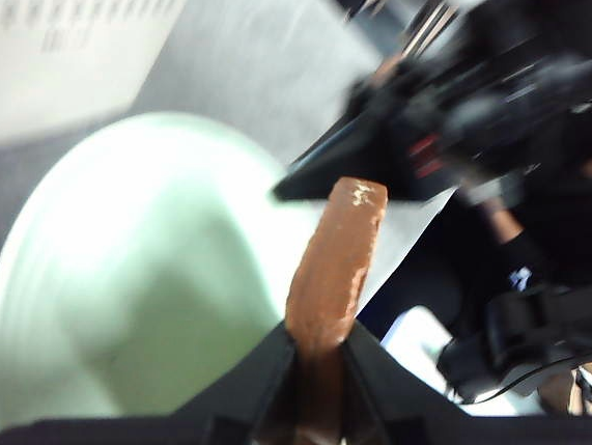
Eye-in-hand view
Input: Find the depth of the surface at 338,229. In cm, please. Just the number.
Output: 11.4
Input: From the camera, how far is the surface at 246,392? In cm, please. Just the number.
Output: 8.6
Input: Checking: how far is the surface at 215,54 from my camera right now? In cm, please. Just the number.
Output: 59.3
